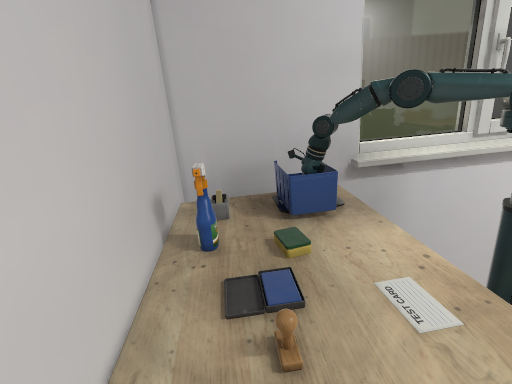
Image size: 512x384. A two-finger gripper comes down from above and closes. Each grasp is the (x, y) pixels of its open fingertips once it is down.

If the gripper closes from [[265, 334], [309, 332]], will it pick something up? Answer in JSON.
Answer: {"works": true}

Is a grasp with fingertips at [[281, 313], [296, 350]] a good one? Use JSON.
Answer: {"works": true}

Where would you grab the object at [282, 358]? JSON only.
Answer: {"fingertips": [[268, 332], [304, 327]]}

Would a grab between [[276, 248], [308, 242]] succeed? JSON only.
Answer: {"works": true}

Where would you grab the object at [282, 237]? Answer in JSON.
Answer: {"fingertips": [[279, 252], [314, 250]]}

